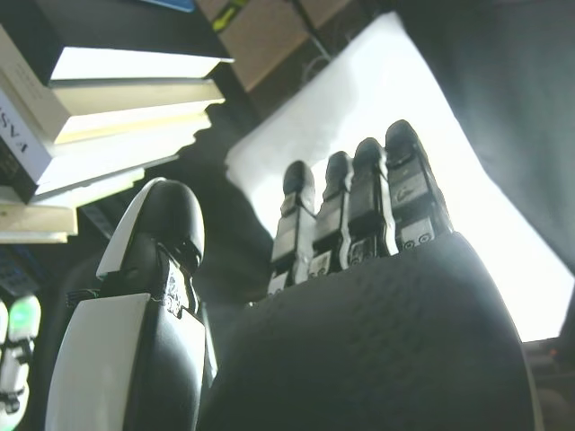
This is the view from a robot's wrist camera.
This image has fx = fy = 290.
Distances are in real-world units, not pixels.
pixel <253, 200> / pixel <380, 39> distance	60.3 centimetres
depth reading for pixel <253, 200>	100.5 centimetres
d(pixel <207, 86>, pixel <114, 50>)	12.4 centimetres
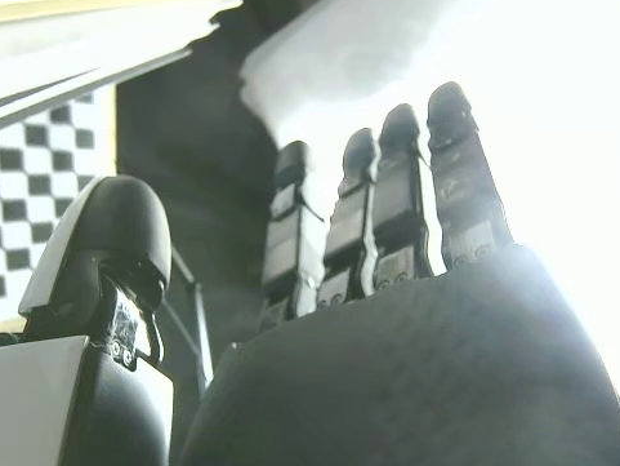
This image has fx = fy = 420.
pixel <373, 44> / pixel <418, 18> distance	8.8 centimetres
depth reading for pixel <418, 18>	63.6 centimetres
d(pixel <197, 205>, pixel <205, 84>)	29.1 centimetres
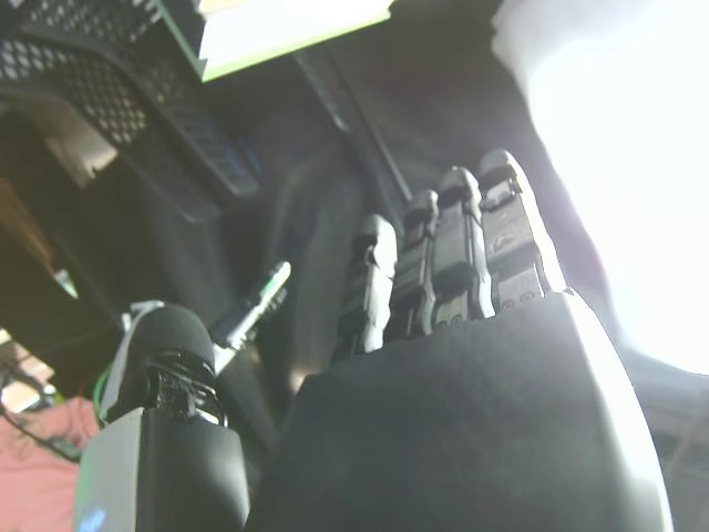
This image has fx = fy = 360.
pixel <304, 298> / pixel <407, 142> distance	51.2 centimetres
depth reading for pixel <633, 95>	62.8 centimetres
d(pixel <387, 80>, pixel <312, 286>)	56.7 centimetres
